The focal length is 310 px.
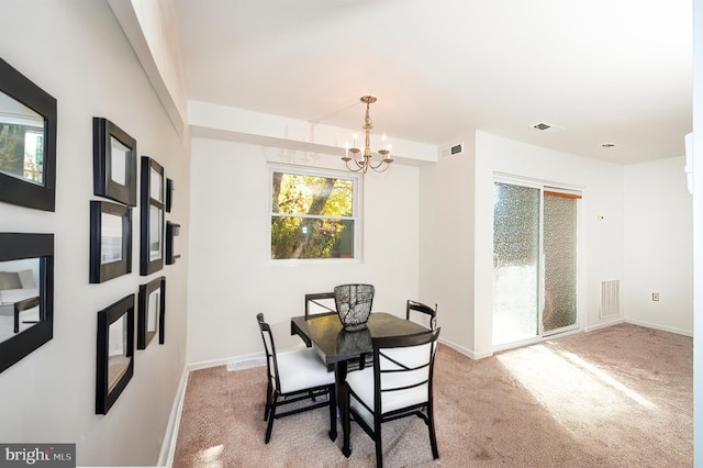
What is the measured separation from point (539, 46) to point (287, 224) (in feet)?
9.41

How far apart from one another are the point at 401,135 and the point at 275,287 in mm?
2381

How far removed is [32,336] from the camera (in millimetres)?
646

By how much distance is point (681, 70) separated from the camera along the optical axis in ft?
7.48

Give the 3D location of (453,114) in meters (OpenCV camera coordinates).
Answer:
(1.04, -1.22, 3.17)

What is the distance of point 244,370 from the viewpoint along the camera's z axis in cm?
319

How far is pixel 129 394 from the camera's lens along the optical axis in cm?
130

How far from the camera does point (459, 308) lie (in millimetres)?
3744

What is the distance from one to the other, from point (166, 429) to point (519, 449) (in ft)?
7.58

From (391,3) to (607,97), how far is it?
7.60 feet

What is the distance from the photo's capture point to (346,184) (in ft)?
13.4

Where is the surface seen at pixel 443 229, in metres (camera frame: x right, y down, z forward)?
(1.19, -0.06, 4.02)

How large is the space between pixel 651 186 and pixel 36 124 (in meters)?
6.80

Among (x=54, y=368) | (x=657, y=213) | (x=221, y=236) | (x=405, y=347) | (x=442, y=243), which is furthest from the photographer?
(x=657, y=213)

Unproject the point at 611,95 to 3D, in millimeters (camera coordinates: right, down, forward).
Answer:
(2273, -1216, 2703)

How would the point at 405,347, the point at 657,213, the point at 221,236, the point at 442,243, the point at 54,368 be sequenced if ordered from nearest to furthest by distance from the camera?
1. the point at 54,368
2. the point at 405,347
3. the point at 221,236
4. the point at 442,243
5. the point at 657,213

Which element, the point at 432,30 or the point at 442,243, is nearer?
the point at 432,30

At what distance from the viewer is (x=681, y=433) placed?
2.22 meters

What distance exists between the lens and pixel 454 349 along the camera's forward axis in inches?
149

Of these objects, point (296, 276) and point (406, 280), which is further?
point (406, 280)

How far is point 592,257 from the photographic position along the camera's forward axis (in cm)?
474

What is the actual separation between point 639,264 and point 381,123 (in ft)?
16.1

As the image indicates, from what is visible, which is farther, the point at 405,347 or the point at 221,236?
the point at 221,236
